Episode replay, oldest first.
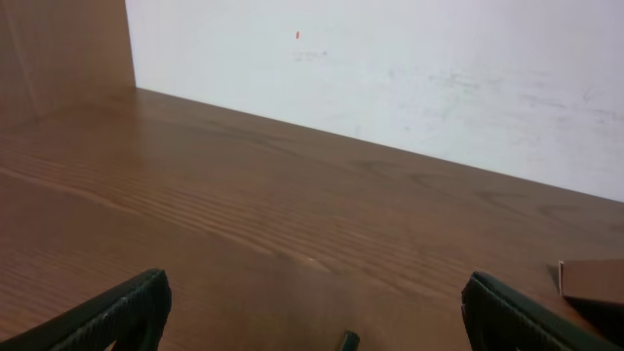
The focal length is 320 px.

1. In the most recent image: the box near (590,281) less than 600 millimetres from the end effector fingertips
Yes.
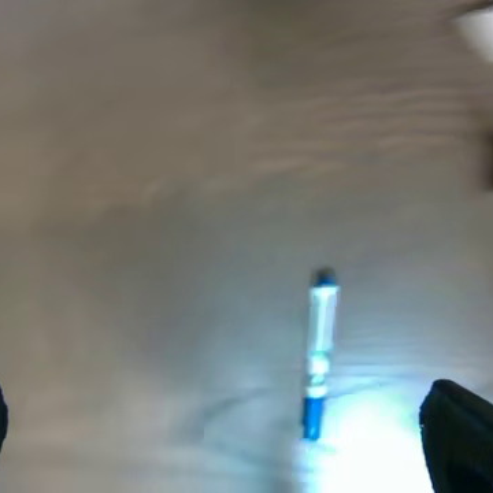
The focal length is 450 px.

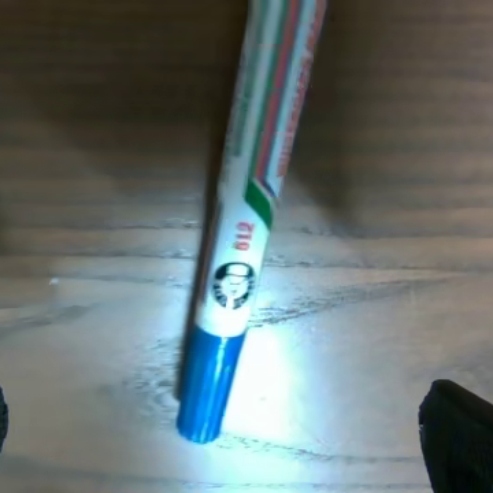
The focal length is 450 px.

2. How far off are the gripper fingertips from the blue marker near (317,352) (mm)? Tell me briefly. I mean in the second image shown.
Approximately 306 millimetres.
